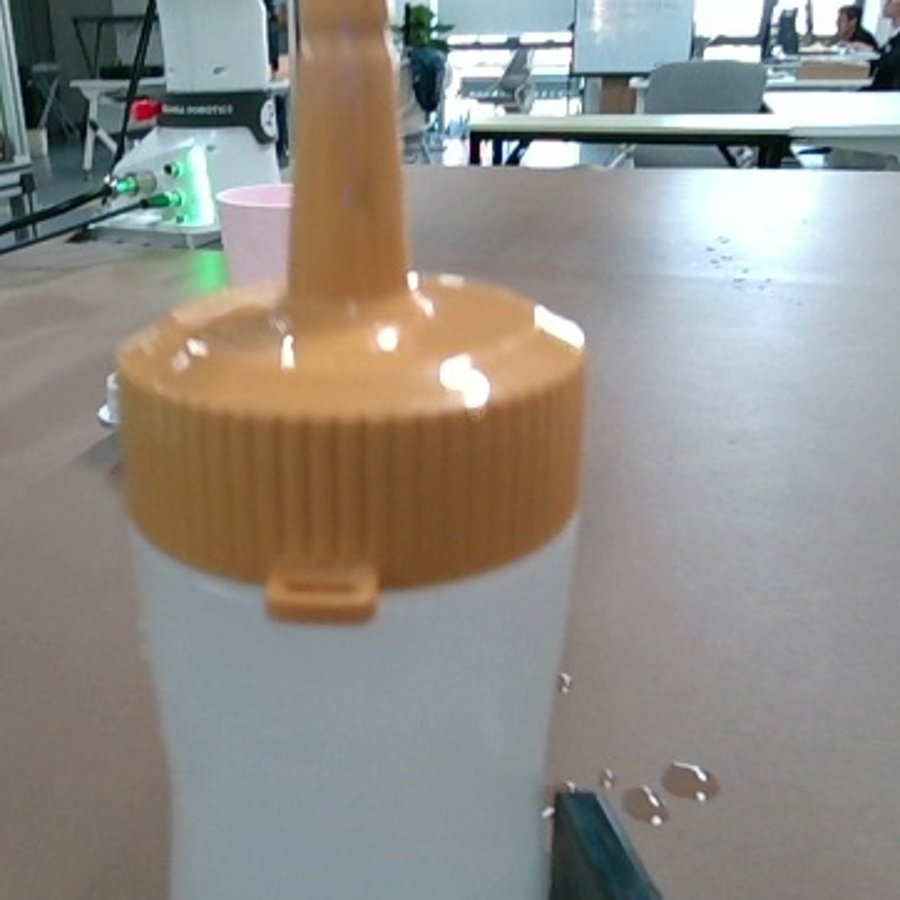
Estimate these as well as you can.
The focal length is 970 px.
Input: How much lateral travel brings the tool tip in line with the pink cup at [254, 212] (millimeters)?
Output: From here, 26 mm to the left.
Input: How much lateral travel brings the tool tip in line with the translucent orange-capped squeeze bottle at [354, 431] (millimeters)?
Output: From here, 11 mm to the right.
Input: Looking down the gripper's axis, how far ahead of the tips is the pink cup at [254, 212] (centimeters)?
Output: Approximately 30 cm.
